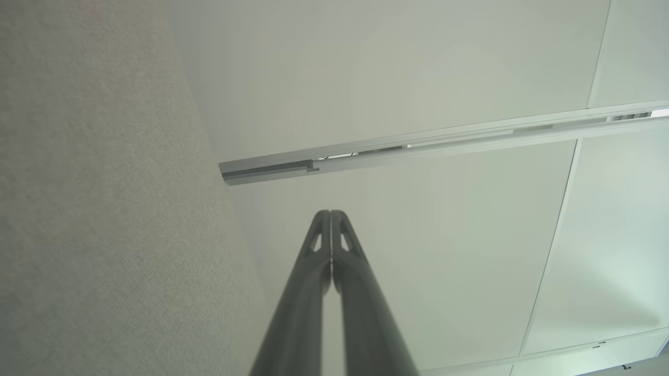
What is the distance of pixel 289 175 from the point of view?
0.724 m

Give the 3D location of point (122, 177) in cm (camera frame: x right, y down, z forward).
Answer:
(-16.2, -1.5, 19.2)

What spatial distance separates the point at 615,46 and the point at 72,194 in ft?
3.595

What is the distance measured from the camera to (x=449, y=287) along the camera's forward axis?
37.50 inches

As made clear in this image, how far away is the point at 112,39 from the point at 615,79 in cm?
108.9

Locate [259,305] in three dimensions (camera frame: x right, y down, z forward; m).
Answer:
(-0.135, 0.193, 0.462)

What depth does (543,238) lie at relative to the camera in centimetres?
89.4

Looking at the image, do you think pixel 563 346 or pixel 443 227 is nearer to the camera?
pixel 443 227

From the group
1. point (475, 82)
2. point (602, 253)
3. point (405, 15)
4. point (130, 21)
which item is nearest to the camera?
point (130, 21)

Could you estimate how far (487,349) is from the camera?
113.4 cm

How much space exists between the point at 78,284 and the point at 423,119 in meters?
0.709

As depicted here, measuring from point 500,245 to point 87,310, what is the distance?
3.433 ft

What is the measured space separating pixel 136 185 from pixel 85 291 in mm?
88

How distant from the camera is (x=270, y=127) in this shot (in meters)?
0.652

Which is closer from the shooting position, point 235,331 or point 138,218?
point 138,218

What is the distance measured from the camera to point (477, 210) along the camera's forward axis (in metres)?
0.824

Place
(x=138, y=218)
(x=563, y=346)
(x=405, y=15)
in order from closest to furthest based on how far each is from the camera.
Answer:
(x=138, y=218) → (x=405, y=15) → (x=563, y=346)

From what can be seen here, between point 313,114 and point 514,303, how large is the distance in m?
1.073

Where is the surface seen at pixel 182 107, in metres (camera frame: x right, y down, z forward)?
(-0.184, -0.110, 0.309)

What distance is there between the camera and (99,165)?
0.568ft

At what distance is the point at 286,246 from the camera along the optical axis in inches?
32.23

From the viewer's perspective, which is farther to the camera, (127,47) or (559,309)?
(559,309)

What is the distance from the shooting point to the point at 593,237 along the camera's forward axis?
91.4 cm
